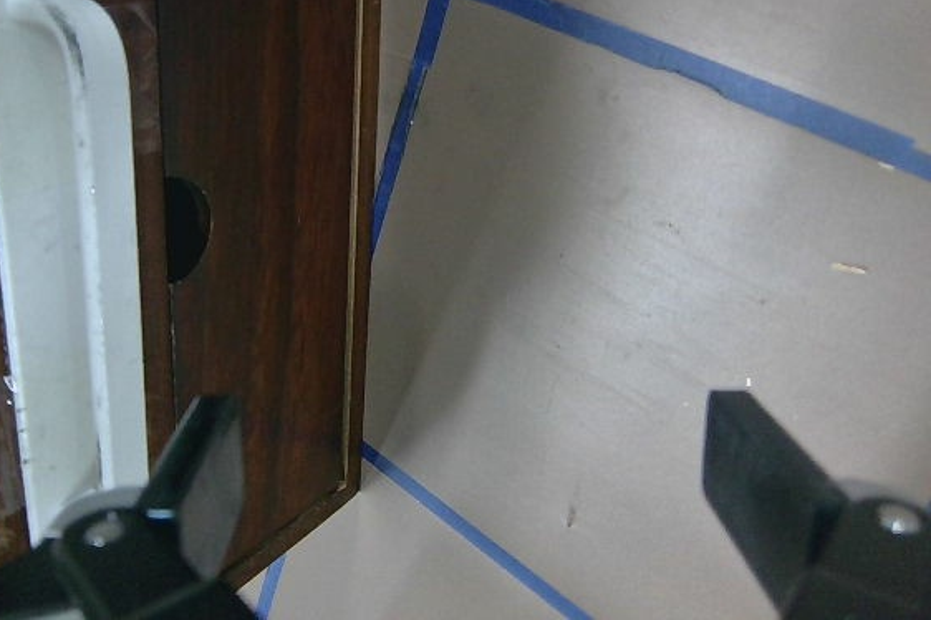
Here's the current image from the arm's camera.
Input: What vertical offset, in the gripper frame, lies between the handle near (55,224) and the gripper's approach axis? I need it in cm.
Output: Up by 2.4 centimeters
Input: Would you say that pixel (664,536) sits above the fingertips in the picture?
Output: No
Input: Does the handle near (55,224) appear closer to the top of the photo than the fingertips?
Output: Yes
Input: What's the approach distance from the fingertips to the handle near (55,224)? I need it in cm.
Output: 6.3 centimeters
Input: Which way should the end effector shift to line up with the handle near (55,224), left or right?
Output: Left
